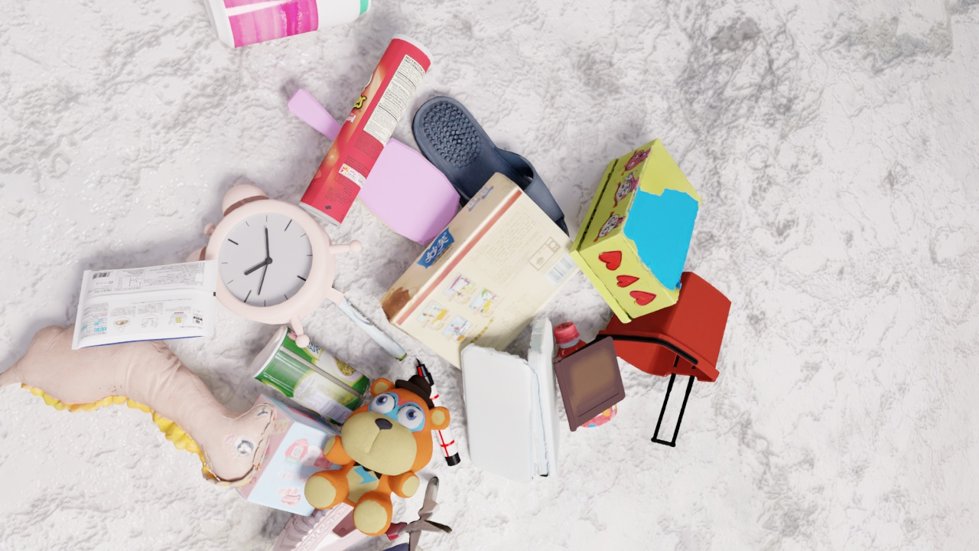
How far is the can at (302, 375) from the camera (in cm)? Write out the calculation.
Edges: (264, 347), (360, 405)
Physical size parallel to the image plane ≈ 12.9 cm
Apparent size = sqrt((360 - 264)^2 + (405 - 347)^2) = 112 px
Focal length ≈ 700 px
Depth = focal length * physical size / apparent size = 700 * 12.9 / 112 = 80.6 cm
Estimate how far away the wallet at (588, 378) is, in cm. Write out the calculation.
Edges: (610, 337), (571, 431)
Physical size parallel to the image plane ≈ 12.7 cm
Apparent size = sqrt((610 - 571)^2 + (431 - 337)^2) = 102 px
Depth = focal length * physical size / apparent size = 700 * 12.7 / 102 = 87.2 cm
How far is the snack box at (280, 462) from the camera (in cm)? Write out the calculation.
Edges: (299, 409), (272, 508)
Physical size parallel to the image plane ≈ 11.4 cm
Apparent size = sqrt((299 - 272)^2 + (508 - 409)^2) = 103 px
Depth = focal length * physical size / apparent size = 700 * 11.4 / 103 = 77.5 cm
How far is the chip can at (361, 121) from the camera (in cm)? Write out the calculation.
Edges: (416, 42), (318, 215)
Physical size parallel to the image plane ≈ 21.7 cm
Apparent size = sqrt((416 - 318)^2 + (215 - 42)^2) = 199 px
Depth = focal length * physical size / apparent size = 700 * 21.7 / 199 = 76.3 cm
